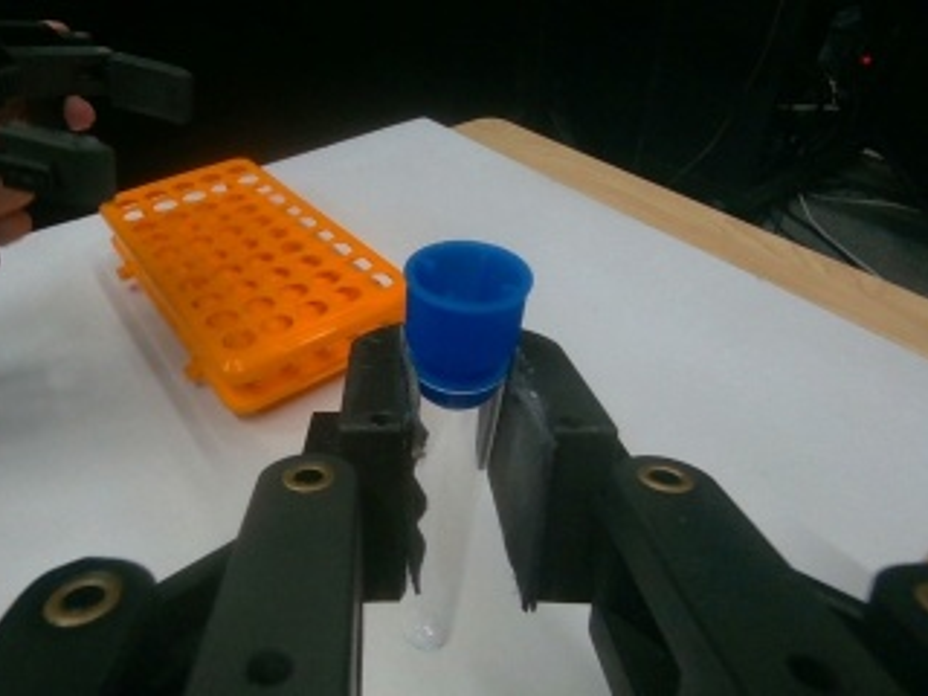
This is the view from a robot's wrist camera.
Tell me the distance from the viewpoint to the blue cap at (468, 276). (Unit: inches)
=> Approximately 3.4 inches.
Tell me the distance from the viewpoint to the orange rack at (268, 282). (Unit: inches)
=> Approximately 14.9 inches.
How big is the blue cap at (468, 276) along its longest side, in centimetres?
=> About 2.2 centimetres.
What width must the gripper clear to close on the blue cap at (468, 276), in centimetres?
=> 1.5 centimetres wide.
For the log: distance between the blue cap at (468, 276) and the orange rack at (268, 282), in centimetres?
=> Estimated: 30.5 centimetres.
